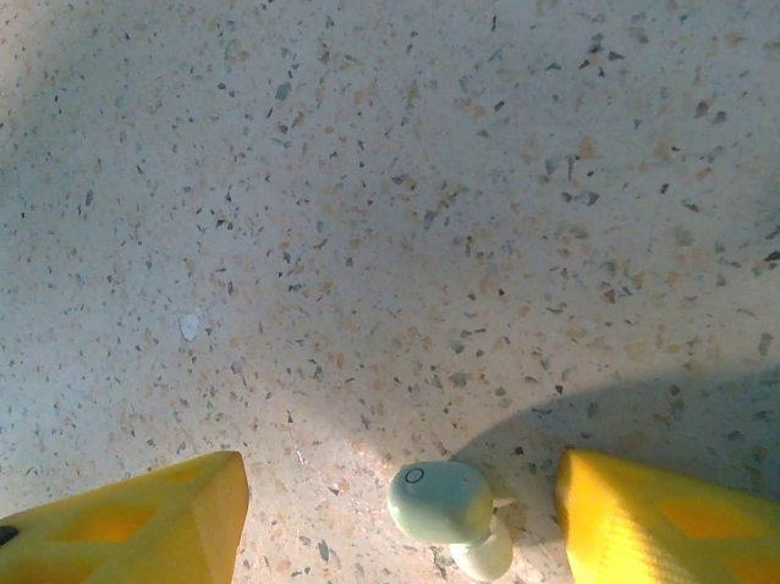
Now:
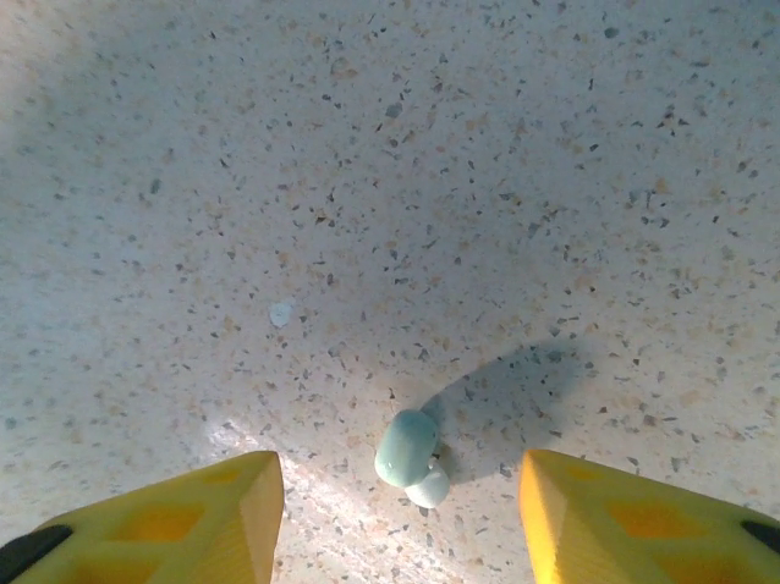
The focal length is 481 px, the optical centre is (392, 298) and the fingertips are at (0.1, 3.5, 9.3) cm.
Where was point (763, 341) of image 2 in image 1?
[739, 364]
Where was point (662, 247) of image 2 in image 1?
[590, 232]
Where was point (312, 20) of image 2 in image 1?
[207, 2]
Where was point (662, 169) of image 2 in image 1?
[588, 124]
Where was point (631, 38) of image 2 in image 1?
out of view
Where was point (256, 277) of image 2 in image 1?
[168, 288]
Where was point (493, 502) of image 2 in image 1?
[395, 554]
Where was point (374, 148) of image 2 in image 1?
[266, 137]
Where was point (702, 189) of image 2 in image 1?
[644, 148]
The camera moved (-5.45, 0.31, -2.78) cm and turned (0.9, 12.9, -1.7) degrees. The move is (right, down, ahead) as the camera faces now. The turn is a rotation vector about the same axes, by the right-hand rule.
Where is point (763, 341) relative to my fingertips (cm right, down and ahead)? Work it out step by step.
In image 1: (739, 364)
Lens distortion: small
Corrected for the turn = (739, 364) rotated by (-0.9, -12.9, 1.7) degrees = (594, 371)
Shift in x = 594 - 763 = -169 px
Pixels from centre = 594 - 392 = 202 px
Depth = (focal length * move right - pixels from centre * move ahead) / shift = (481 * (-5.45) - 202 * (-2.78)) / (-169) = (-2621.45 - (-561.56)) / (-169) = -2059.89 / (-169) = 12.2 cm
Right of the camera = (x - centre x) * depth / focal length = (763 - 392) * 12.2 / 481 = 9.4 cm
Down from the camera = (y - centre y) * depth / focal length = (341 - 298) * 12.2 / 481 = 1.1 cm
Offset = (right, down, depth) - fingertips = (9.4, 1.1, 12.2) - (0.1, 3.5, 9.3) = (9.3, -2.4, 2.9) cm
Is that point where the fingertips would close? no
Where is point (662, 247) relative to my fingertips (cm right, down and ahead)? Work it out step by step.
In image 1: (590, 232)
Lens distortion: small
Corrected for the turn = (590, 232) rotated by (-0.9, -12.9, 1.7) degrees = (474, 248)
Shift in x = 474 - 662 = -188 px
Pixels from centre = 474 - 392 = 82 px
Depth = (focal length * move right - pixels from centre * move ahead) / shift = (481 * (-5.45) - 82 * (-2.78)) / (-188) = (-2621.45 - (-227.96)) / (-188) = -2393.49 / (-188) = 12.7 cm
Right of the camera = (x - centre x) * depth / focal length = (662 - 392) * 12.7 / 481 = 7.1 cm
Down from the camera = (y - centre y) * depth / focal length = (247 - 298) * 12.7 / 481 = -1.3 cm
Offset = (right, down, depth) - fingertips = (7.1, -1.3, 12.7) - (0.1, 3.5, 9.3) = (7.0, -4.8, 3.4) cm
Is that point where the fingertips would close? no
